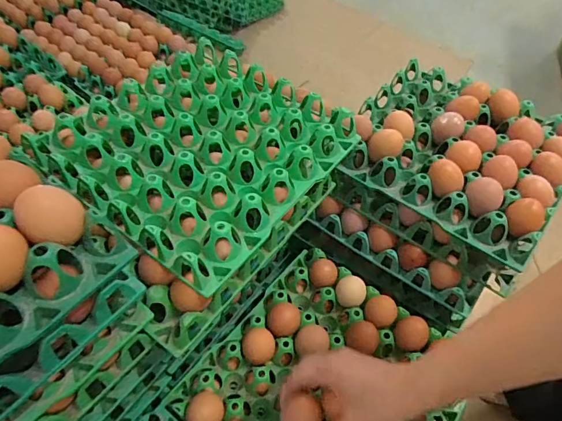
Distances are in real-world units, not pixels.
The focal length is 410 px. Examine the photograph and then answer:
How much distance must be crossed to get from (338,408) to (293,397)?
4.5cm

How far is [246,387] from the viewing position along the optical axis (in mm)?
504

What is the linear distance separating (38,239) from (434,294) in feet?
1.492

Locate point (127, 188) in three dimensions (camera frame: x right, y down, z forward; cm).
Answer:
(-16.7, -2.4, 44.9)

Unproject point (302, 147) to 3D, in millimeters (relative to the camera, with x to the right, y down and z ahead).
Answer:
(24, -68, 452)

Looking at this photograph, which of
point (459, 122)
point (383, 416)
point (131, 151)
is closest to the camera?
point (383, 416)

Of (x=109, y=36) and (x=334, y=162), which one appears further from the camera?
(x=109, y=36)

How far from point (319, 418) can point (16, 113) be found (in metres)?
0.711

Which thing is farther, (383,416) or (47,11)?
(47,11)

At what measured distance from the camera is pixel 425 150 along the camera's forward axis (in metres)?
0.566

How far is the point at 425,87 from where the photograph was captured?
2.038 feet

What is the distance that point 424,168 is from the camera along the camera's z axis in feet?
1.768

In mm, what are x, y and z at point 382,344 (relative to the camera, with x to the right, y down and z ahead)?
(127, 168, 520)

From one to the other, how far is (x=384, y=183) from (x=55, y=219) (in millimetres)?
370

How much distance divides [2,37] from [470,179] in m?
0.902

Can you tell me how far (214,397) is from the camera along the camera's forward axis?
47.6 centimetres

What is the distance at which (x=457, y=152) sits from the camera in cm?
51.9

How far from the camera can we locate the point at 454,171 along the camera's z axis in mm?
491

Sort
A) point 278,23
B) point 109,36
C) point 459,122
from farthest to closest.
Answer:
point 278,23 > point 109,36 > point 459,122

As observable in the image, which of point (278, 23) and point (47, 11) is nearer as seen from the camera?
point (47, 11)

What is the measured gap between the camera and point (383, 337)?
0.519 m

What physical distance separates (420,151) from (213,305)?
13.75 inches

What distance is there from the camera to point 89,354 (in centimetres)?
35.2
